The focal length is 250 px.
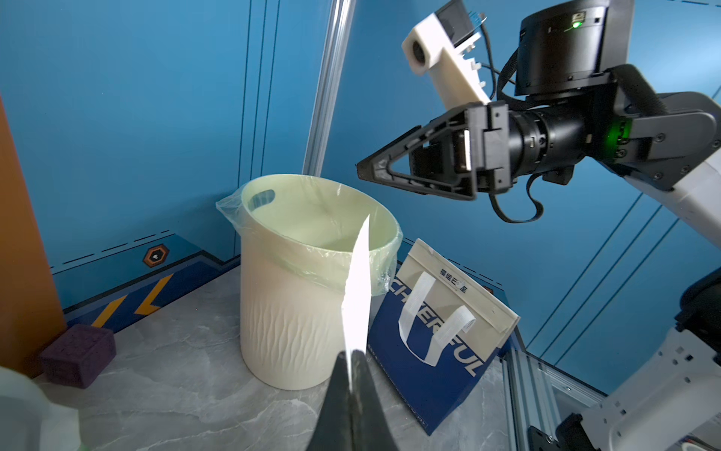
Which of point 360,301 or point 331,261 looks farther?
point 331,261

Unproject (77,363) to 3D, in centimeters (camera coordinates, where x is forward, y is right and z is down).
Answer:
(35.9, -39.1, 19.0)

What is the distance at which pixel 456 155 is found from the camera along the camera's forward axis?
19.6 cm

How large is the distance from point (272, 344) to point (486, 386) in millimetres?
500

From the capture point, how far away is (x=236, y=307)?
0.574m

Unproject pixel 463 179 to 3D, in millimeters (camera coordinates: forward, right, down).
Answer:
(198, 87, -31)

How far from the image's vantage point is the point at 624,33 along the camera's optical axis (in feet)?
0.647

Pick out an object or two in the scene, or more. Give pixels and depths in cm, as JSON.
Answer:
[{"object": "cream bin", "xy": [288, 320], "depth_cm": 37.1}, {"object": "purple block", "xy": [78, 353], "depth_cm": 36.7}]

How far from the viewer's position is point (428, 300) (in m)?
0.454

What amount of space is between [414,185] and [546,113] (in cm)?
13.8

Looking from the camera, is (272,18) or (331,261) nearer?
(331,261)

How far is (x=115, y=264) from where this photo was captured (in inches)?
17.06

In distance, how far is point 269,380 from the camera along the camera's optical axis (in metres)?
0.445

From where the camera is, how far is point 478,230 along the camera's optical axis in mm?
670

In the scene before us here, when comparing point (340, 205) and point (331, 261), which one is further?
point (340, 205)

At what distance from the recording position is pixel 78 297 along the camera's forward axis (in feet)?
1.321

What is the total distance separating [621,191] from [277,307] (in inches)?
27.88

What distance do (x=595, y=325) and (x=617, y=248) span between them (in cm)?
18.7
